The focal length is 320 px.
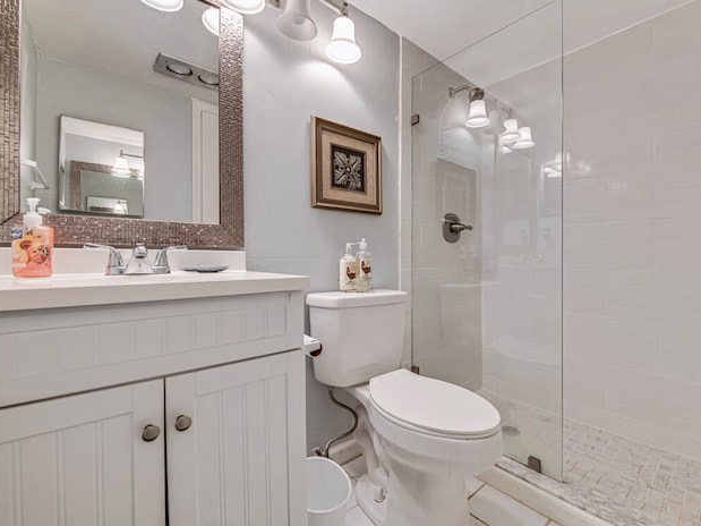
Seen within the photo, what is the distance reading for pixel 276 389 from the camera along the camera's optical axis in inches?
29.9

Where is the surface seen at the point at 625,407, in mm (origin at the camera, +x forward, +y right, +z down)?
(1617, 1393, 730)

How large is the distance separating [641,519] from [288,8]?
6.99 feet

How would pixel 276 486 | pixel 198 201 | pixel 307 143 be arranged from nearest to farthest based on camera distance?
pixel 276 486 < pixel 198 201 < pixel 307 143

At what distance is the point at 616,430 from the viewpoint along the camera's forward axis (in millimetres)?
1634

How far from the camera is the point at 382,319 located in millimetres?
1323

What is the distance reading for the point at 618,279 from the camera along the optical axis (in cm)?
164

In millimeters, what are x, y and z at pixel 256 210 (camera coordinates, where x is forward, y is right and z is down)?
(1217, -350, -197)

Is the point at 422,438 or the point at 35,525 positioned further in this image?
the point at 422,438

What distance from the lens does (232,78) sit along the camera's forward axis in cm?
115

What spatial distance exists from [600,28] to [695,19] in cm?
35

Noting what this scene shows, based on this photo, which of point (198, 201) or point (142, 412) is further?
point (198, 201)

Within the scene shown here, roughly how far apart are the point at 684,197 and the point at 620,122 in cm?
48

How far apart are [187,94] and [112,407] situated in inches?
38.0

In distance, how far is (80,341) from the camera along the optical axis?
0.55 meters

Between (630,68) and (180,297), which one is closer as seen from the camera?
(180,297)

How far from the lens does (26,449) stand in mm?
518

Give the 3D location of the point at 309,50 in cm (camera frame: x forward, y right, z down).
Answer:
(136, -17, -89)

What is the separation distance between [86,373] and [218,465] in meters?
0.31

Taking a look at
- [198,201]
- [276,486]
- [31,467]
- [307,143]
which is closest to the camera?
[31,467]

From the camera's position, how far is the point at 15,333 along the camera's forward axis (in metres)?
0.51

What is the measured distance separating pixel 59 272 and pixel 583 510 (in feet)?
5.81

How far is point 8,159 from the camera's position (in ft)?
2.72
